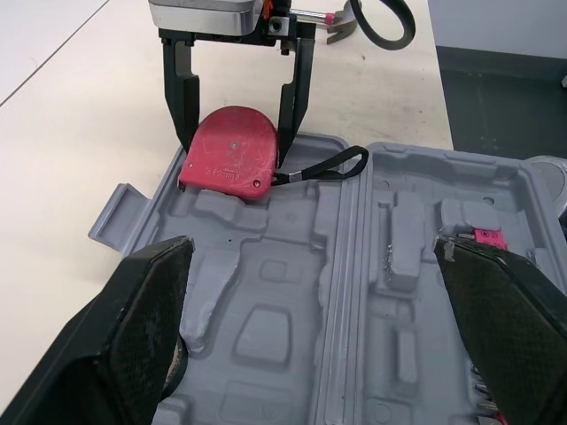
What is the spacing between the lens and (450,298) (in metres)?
0.094

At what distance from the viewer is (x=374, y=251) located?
19.8cm

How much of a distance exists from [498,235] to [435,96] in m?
0.164

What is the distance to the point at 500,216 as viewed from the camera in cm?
22.1

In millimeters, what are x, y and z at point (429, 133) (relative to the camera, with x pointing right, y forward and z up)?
(117, 285, 66)

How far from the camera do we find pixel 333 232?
20.6 cm

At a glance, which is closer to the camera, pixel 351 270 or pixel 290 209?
pixel 351 270

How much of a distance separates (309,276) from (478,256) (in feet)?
0.424

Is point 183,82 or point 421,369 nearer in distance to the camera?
point 421,369

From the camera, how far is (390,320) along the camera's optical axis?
18.7cm

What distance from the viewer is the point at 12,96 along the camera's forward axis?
31.5 cm

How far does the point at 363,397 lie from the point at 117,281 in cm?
12.9

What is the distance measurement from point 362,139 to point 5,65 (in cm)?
36.0

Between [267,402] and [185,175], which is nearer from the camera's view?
[267,402]

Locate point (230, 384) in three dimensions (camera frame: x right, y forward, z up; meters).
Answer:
(-0.027, 0.169, -0.083)

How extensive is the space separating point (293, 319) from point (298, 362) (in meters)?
0.022

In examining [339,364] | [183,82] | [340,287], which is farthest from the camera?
[183,82]

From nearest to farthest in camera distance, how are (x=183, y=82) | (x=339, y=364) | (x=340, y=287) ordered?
(x=339, y=364)
(x=340, y=287)
(x=183, y=82)

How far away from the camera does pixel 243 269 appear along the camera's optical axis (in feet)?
0.673

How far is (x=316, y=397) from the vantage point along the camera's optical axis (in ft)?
0.502

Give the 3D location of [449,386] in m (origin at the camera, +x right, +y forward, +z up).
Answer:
(0.079, 0.168, -0.084)

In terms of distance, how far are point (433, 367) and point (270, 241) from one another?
111mm

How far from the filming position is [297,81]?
20.1cm
